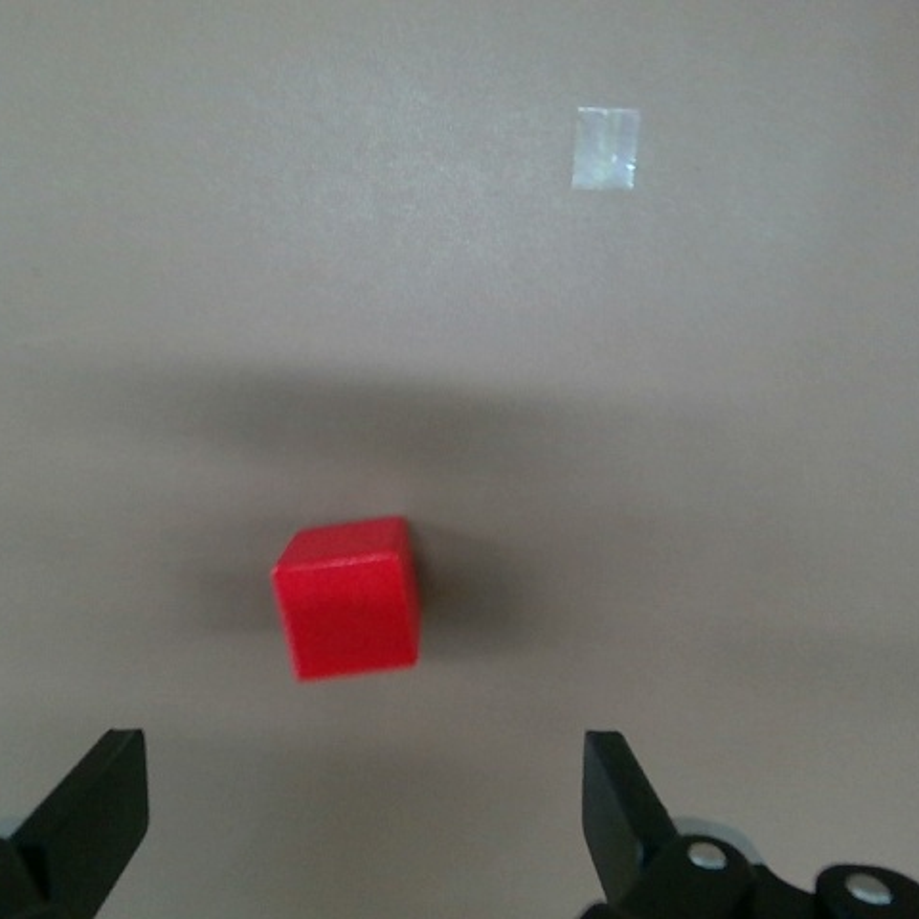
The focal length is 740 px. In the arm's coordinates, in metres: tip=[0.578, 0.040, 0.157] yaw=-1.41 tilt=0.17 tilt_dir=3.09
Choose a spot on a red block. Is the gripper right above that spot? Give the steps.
Red block: at (347, 600)
Where the gripper would land: (399, 540)
Gap right in the picture ≈ -0.020 m
Gap up in the picture ≈ -0.019 m
Picture right, in the arm's axes = (cos(yaw), sin(yaw)) = (cos(-1.41), sin(-1.41)) = (0.160, -0.987)
Picture up, in the arm's axes = (-sin(yaw), cos(yaw)) = (0.987, 0.160)
Move = gap right · picture right + gap up · picture up = -0.020 · (0.160, -0.987) + (-0.019) · (0.987, 0.160) = (-0.022, 0.017) m
Target = tip + move = (0.578, 0.040) + (-0.022, 0.017) = (0.556, 0.057) m
Length of the move = √((-0.022)² + 0.017²) = 0.028 m
Lined up (within 0.02 m)? 0.028 ≥ 0.02, so no
